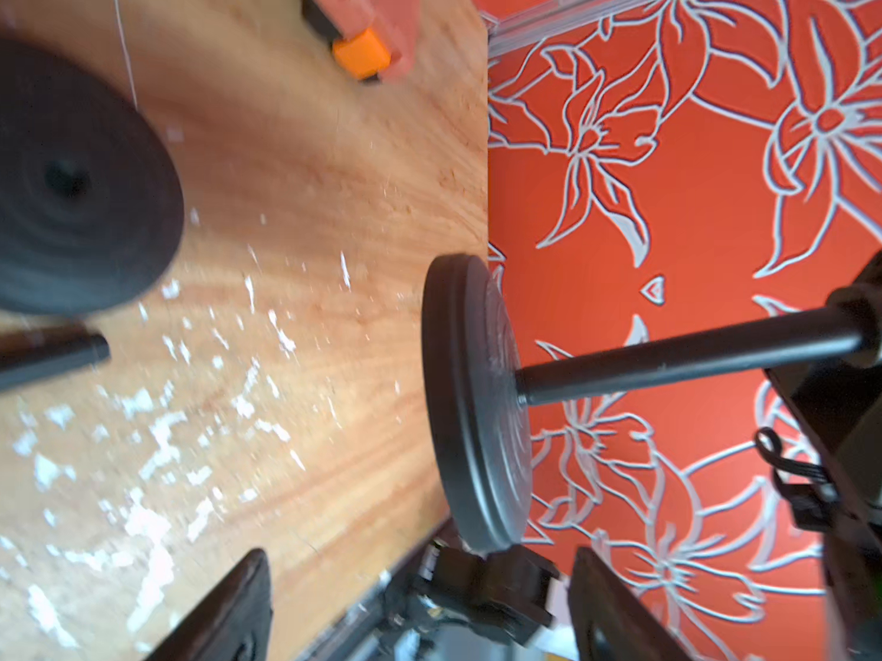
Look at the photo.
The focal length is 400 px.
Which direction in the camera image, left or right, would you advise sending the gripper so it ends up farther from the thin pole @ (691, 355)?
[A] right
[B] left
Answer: [B]
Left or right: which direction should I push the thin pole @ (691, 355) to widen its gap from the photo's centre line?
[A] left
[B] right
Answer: [B]
